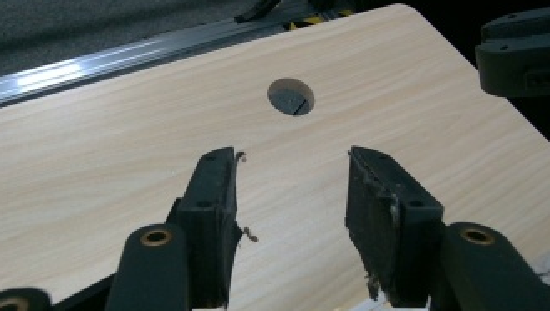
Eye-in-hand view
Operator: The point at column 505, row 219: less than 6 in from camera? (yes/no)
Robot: No.
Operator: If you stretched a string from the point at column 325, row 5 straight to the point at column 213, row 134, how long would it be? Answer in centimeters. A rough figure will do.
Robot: 125 cm.
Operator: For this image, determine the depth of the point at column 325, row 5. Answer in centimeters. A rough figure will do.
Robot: 141 cm.
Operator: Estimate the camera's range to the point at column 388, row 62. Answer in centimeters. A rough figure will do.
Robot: 43 cm.
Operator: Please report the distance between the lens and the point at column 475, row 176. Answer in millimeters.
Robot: 370 mm.
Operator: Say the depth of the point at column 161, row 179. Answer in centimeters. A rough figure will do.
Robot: 30 cm.
